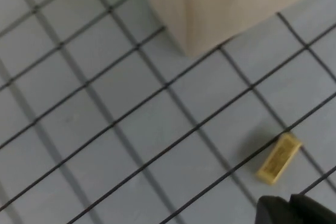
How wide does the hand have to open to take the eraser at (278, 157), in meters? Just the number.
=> 0.014
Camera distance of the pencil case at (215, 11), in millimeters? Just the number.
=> 253
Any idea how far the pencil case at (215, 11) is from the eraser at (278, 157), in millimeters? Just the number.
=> 111
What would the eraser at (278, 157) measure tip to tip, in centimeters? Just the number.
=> 3.9
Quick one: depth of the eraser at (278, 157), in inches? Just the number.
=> 10.1
